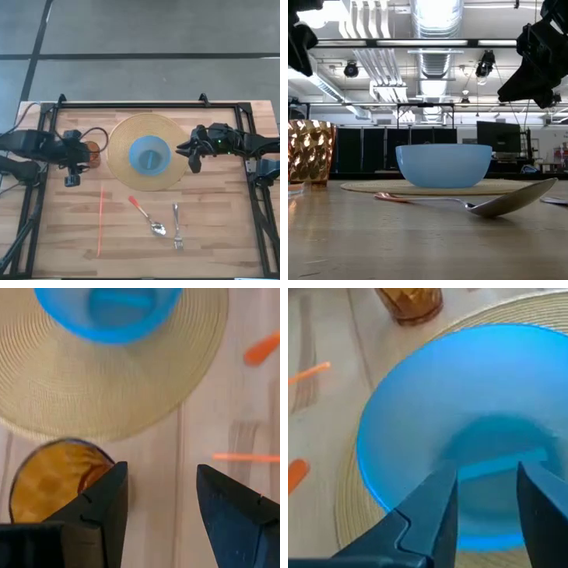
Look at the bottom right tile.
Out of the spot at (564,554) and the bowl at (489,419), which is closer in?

spot at (564,554)

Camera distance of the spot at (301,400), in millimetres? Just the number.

411

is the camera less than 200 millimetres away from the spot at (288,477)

nope

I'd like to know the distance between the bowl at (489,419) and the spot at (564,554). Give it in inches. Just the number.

9.8

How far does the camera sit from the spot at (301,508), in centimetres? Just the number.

32.5

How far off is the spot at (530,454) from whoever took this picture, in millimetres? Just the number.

287

